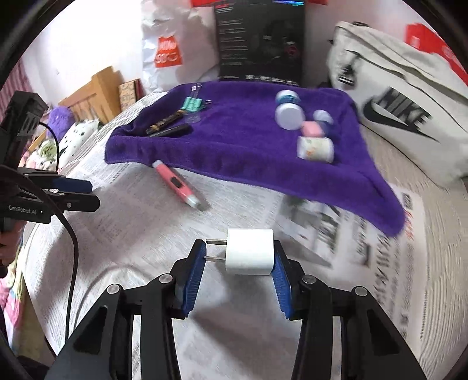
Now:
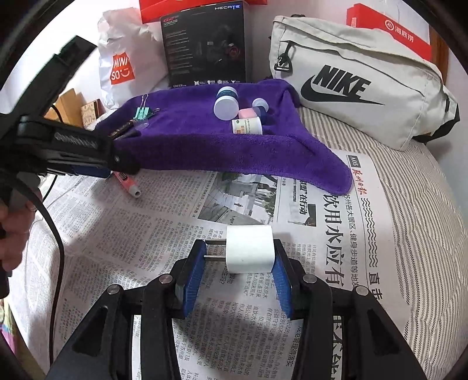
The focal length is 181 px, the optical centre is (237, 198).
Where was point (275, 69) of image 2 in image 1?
[338, 79]
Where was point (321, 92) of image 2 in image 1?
[382, 114]
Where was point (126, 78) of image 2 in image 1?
[173, 62]
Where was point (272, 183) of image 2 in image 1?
[336, 216]
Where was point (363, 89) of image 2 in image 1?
[422, 121]
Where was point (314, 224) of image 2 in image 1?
[367, 265]
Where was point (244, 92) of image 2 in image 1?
[306, 99]
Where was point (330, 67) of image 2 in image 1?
[393, 90]
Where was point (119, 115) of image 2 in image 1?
[165, 104]
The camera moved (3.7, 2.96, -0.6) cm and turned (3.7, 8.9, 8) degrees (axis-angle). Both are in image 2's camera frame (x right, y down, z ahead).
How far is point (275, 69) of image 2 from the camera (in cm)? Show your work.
Same point in image 1: (338, 79)
Lens distortion: too large to triangulate
Estimated depth: about 25.9 cm
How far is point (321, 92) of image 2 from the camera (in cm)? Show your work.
Same point in image 1: (382, 114)
Lens distortion: too large to triangulate
Estimated depth: about 24.0 cm
